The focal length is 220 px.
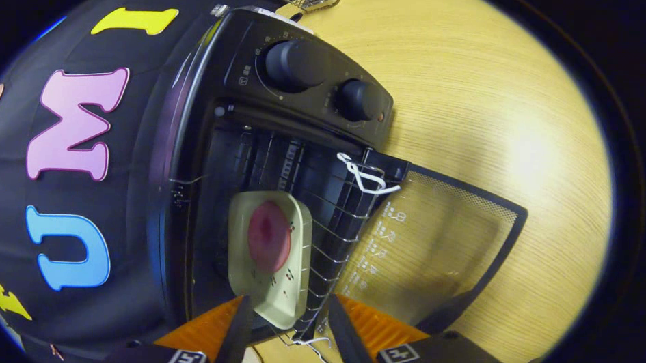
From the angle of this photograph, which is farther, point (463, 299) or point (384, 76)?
point (384, 76)

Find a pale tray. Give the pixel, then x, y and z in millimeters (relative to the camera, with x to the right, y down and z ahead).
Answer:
(298, 228), at (-20, 45, 184)

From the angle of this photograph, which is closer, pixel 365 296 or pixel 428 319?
pixel 428 319

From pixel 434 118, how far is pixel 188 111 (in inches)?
8.70

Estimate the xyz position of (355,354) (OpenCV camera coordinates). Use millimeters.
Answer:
(19, 83, 68)

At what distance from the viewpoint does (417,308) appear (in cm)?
19.1

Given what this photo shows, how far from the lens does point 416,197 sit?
8.63 inches

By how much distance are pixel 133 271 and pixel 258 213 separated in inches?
26.74

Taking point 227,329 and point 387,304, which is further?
point 387,304

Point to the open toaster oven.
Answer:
[252,132]

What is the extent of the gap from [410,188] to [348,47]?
0.252 m

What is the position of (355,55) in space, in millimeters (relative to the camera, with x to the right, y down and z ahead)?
(56, -210, 273)

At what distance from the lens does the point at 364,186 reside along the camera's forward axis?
0.180 m

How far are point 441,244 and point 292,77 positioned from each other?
207mm

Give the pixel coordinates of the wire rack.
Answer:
(335, 241)

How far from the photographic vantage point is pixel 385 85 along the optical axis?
246 millimetres

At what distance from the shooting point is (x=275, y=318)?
16.9 cm

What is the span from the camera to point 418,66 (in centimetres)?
21.5

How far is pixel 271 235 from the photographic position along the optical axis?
213 millimetres

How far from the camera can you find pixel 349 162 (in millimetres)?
182
